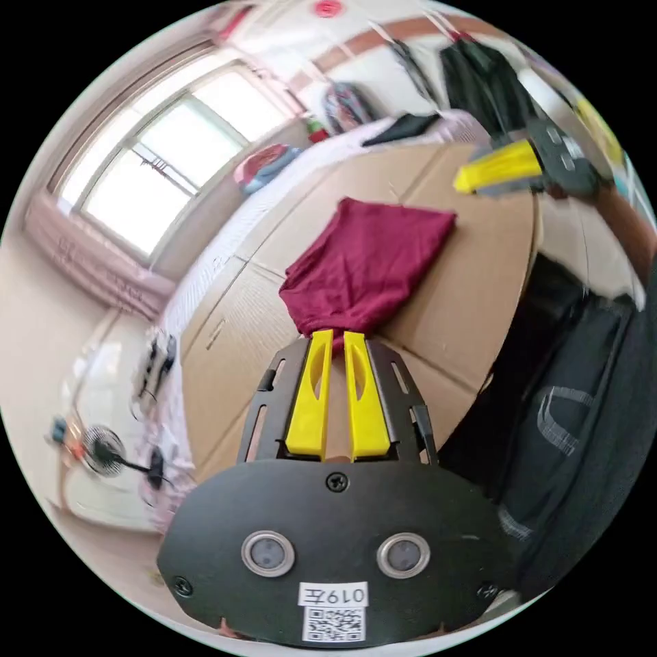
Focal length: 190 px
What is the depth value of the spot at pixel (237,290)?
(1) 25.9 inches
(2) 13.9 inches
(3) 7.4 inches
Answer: 1
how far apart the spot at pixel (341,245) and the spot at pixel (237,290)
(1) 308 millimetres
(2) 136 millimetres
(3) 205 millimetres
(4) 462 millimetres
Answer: 4
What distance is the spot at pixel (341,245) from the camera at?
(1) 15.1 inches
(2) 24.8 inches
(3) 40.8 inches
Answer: 1
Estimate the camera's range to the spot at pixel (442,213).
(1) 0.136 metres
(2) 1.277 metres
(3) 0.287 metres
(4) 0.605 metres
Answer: 3
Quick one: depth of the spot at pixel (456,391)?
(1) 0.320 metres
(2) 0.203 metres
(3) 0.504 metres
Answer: 2
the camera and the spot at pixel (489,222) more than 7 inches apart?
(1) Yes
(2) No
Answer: 1
